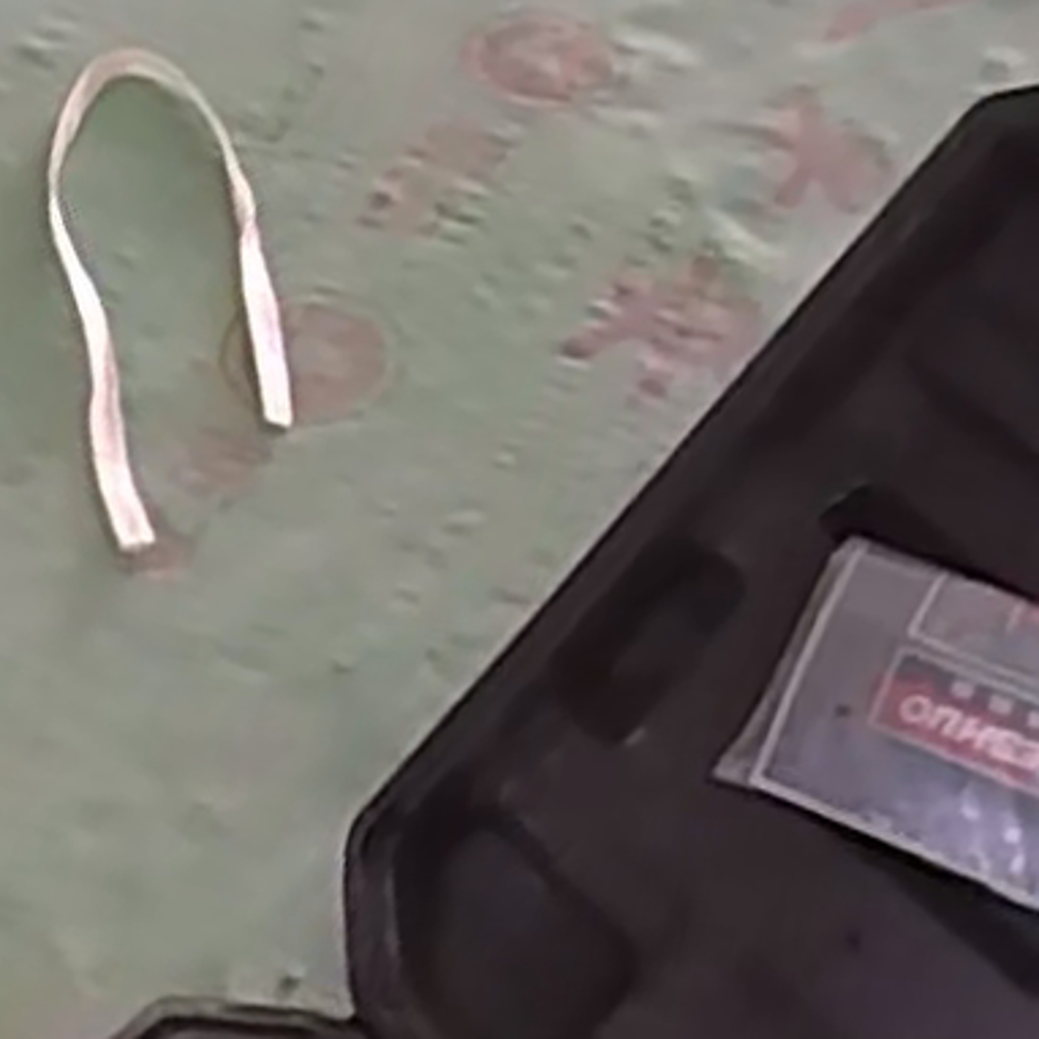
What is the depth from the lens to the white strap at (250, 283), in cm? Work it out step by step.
Edges: (69, 88), (153, 545)
Real size parallel to the image plane ≈ 18.2 cm
Size in pixels = √((153 − 69)² + (545 − 88)²) = 465 px
Focal length ≈ 2080 px
Distance from the camera = focal length × real size ÷ size in pixels = 2080 × 18.2 ÷ 465 = 81.4 cm
